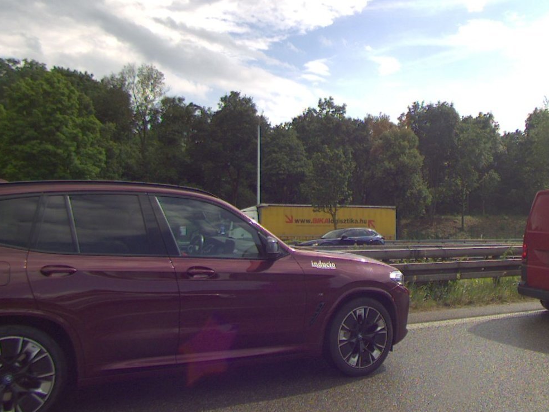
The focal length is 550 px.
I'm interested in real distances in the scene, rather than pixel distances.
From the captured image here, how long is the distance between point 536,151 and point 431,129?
15.2m

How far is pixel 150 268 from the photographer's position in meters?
4.15

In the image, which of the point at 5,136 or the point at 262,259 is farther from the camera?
the point at 5,136

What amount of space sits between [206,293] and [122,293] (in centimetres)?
64

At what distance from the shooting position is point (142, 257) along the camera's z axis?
4.19 meters

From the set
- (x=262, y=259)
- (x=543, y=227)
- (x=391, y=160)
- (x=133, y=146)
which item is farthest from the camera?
(x=133, y=146)

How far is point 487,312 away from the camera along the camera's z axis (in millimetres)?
7964

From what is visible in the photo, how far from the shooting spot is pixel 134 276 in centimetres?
413

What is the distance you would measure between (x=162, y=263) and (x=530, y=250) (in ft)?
19.6

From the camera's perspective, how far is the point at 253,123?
2494 inches

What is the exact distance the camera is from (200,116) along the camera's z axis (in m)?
64.7

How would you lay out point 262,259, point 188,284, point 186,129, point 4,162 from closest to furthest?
point 188,284, point 262,259, point 4,162, point 186,129

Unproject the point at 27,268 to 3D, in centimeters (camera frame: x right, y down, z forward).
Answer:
(-163, 40, 382)

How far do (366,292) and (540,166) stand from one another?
75.8m

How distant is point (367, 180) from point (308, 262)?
5923 centimetres

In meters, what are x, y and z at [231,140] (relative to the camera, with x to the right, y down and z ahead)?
(-4.77, -7.25, 63.71)

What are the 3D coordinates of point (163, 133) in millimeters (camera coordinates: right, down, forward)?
(-12335, -7790, 63479)

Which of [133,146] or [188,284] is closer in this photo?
[188,284]

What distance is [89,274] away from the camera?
3.98 metres

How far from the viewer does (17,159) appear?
32456 mm

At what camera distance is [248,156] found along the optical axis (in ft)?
208

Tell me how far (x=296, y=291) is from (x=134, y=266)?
138 cm

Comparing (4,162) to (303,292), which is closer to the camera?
(303,292)
